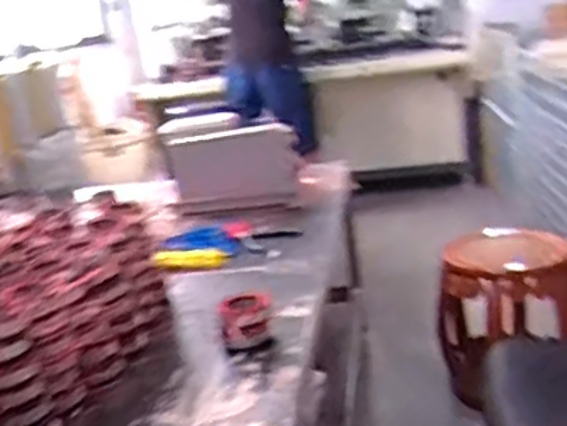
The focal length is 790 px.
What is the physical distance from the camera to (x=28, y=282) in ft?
3.45

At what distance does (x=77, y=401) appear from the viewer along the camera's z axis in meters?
1.08

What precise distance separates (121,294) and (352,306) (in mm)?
1086

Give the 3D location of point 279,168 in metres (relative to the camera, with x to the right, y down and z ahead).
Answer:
(-0.010, -0.107, 1.921)

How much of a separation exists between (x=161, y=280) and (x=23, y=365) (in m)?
0.44

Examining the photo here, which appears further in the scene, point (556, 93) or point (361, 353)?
point (361, 353)

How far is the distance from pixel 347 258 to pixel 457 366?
43.1cm

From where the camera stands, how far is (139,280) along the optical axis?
129.3 centimetres

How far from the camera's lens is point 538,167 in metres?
2.04

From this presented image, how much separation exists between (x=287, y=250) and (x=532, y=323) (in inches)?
25.57

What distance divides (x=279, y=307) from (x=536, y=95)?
1.01m

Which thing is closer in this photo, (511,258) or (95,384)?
(95,384)

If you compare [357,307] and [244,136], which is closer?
[244,136]

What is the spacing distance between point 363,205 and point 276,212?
2.906 ft

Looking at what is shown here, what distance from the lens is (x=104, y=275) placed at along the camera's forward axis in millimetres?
1176

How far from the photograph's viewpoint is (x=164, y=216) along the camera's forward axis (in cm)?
193.6

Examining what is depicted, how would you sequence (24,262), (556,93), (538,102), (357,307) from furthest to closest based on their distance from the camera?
1. (357,307)
2. (538,102)
3. (556,93)
4. (24,262)

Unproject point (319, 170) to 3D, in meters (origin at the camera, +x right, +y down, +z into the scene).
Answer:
(0.096, -0.113, 2.084)

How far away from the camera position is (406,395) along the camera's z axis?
1.85 m

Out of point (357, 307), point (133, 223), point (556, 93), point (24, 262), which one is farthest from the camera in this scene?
point (357, 307)

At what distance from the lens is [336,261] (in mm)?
2214

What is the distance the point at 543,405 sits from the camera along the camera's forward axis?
54.56 inches

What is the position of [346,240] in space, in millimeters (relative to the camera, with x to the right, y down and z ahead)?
(178, 78, 2233)
